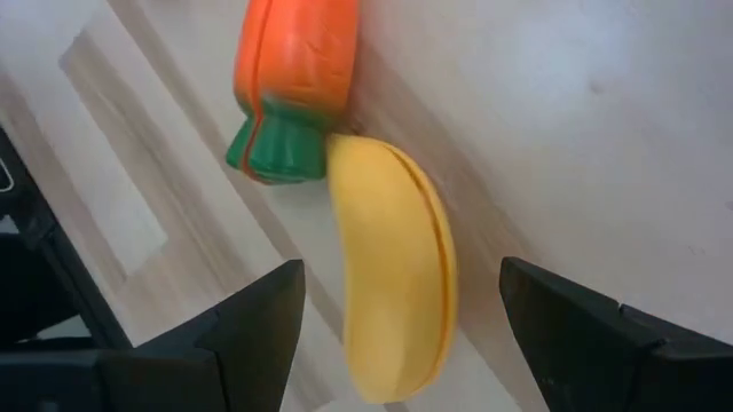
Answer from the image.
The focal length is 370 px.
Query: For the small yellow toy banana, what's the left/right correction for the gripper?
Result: Approximately 0.3 cm to the left.
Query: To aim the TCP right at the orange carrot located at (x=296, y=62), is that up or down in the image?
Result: In the picture, up.
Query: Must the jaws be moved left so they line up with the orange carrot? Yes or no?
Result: yes
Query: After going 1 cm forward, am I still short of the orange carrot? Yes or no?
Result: yes
